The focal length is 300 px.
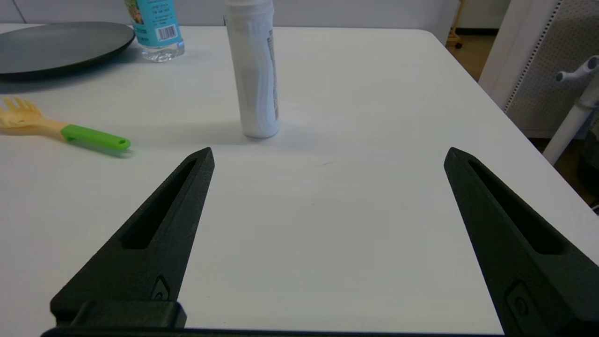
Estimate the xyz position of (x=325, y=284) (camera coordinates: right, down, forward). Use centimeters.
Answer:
(1.8, 8.1, 21.3)

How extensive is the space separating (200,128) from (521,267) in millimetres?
338

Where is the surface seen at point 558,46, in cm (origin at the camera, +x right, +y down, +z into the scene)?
(93.2, -44.6, 108.2)

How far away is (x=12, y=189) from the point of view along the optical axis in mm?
280

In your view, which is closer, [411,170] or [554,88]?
[411,170]

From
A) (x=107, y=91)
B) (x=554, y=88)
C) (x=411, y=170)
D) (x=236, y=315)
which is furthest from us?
(x=554, y=88)

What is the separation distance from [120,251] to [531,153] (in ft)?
1.27

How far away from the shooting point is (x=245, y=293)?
0.684 ft

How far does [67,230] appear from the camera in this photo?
246 millimetres

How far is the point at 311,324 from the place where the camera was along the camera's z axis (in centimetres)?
19.3

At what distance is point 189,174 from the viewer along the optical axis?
4.22 inches

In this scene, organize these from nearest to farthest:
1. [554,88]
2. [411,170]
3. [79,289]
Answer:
[79,289] < [411,170] < [554,88]

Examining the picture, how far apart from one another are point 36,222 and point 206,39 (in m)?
0.45

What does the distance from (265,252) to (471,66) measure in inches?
97.42

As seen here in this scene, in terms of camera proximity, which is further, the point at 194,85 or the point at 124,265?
the point at 194,85

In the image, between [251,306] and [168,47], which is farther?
[168,47]

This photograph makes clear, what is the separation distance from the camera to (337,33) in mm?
607

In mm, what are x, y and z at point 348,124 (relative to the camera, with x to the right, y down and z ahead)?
(58, -55, 362)

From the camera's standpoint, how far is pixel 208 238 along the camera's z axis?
242 mm

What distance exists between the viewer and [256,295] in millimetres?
207

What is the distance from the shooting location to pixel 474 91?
42.9 centimetres

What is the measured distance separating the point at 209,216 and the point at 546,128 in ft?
5.27

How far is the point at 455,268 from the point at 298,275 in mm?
116
